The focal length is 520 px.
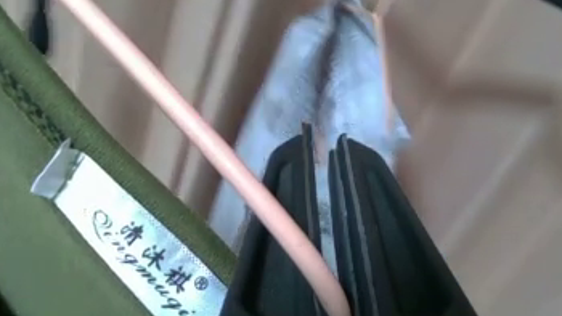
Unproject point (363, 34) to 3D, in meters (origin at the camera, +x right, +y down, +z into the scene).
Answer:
(0.073, -0.109, 0.467)

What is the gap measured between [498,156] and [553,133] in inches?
2.49

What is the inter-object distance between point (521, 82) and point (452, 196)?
0.167 metres

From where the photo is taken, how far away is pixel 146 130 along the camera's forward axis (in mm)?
842

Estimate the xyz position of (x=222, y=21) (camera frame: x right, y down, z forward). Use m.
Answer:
(-0.071, -0.164, 0.638)

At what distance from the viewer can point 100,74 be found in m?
0.832

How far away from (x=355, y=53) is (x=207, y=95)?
28.4cm

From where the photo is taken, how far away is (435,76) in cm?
57.8

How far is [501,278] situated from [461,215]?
0.102 meters

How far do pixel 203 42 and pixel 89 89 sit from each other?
291mm

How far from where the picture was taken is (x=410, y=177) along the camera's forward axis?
0.665 m

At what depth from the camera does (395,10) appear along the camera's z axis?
0.569 meters

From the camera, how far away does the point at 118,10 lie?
71.9cm

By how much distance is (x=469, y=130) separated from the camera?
60.4 centimetres

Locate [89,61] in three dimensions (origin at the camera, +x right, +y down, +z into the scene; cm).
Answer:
(-30.4, -15.3, 83.7)

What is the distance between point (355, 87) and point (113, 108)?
0.524 m

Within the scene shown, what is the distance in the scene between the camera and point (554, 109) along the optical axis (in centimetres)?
55.5

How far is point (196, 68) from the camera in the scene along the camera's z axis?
687 mm
